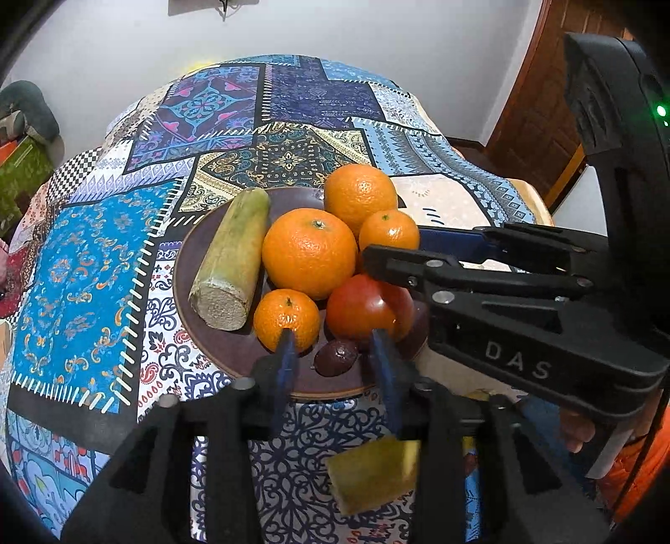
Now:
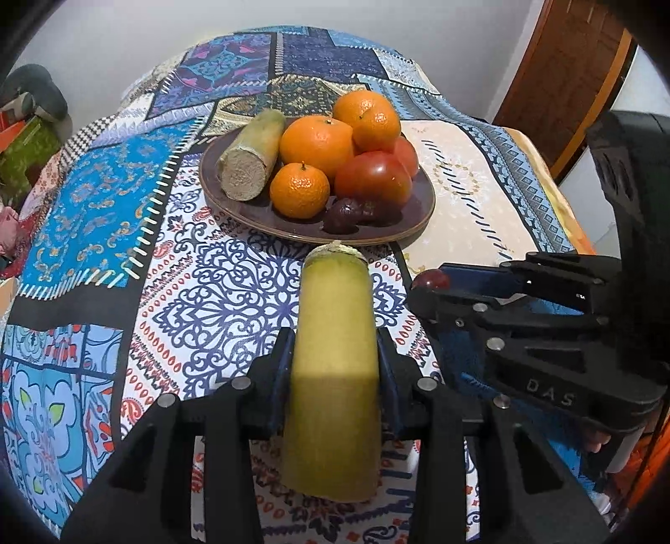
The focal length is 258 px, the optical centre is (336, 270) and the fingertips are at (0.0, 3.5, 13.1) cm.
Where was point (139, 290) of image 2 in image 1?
[133, 419]
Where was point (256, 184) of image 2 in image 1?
[237, 319]
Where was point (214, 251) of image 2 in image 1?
[202, 385]
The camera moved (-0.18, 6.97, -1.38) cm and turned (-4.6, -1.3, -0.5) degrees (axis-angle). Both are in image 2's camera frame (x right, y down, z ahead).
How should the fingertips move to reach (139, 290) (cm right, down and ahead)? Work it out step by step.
Same point in image 1: (133, 419)
Lens distortion: too large to triangulate
Depth ≈ 12.4 cm
Right of the camera ≈ -12.1 cm
Down from the camera ≈ 1.2 cm
Offset = (right, down, depth) − fingertips = (-12.1, 1.2, 12.4) − (0.0, 3.5, 13.1) = (-12.1, -2.3, -0.7) cm
Would the fingertips close on that exact spot? no
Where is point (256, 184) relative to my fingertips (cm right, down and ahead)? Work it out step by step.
Same point in image 1: (237, 319)
Lens distortion: too large to triangulate
Depth ≈ 14.9 cm
Right of the camera ≈ -5.0 cm
Down from the camera ≈ -5.3 cm
Offset = (right, down, depth) − fingertips = (-5.0, -5.3, 14.9) − (0.0, 3.5, 13.1) = (-5.0, -8.8, 1.8) cm
Would the fingertips close on that exact spot? no
